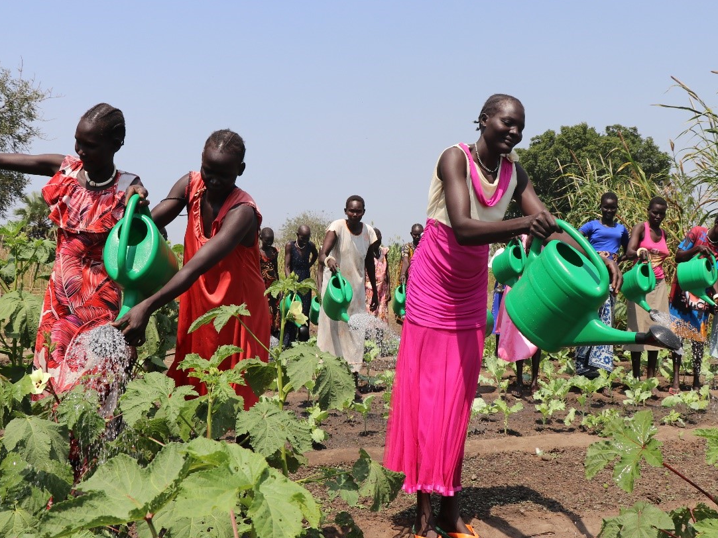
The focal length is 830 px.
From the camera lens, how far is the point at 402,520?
3.41 metres

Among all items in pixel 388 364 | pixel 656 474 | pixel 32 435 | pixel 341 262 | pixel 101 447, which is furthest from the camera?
pixel 388 364

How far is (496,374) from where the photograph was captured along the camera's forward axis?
21.9 ft

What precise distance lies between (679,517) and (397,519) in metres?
1.37

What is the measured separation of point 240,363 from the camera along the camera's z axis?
2219 millimetres

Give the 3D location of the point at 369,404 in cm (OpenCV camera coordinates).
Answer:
(7, 87, 534)

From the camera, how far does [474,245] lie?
9.50ft

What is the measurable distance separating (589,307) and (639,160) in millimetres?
28780

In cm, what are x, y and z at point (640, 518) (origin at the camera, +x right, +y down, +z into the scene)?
(76, 67, 223)

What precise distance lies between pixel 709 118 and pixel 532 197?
7336 mm

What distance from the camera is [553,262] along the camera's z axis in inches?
107

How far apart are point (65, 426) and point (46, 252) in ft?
4.62

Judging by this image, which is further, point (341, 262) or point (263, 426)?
point (341, 262)

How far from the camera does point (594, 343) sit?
109 inches

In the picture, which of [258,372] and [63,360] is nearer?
[258,372]

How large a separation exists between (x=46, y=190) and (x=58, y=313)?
1.42ft

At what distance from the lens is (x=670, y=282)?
31.0 ft

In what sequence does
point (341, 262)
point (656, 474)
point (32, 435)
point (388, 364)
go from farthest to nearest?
1. point (388, 364)
2. point (341, 262)
3. point (656, 474)
4. point (32, 435)

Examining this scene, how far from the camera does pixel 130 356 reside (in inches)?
111

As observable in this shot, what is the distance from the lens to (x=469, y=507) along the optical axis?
364 centimetres

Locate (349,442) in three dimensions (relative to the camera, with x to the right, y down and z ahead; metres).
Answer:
(-0.06, 1.06, 5.04)

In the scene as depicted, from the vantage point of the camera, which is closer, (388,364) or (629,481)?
(629,481)

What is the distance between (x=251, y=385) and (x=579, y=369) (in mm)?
5527
